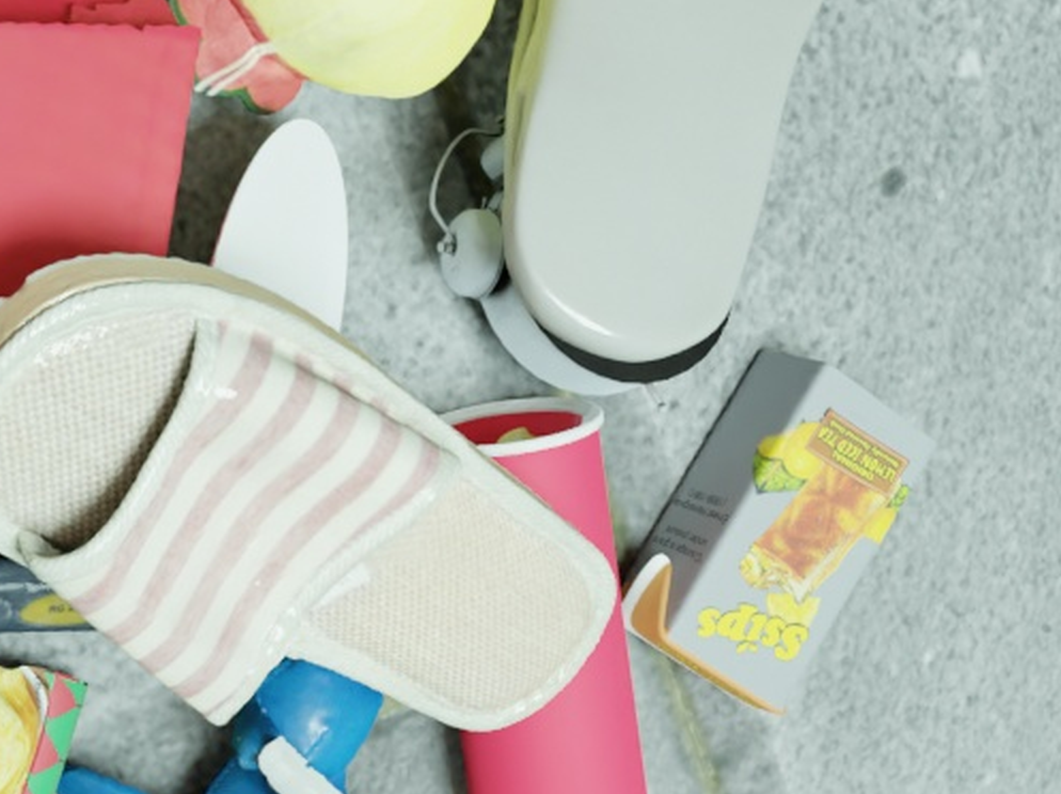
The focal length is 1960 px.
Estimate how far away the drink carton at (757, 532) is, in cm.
76.2
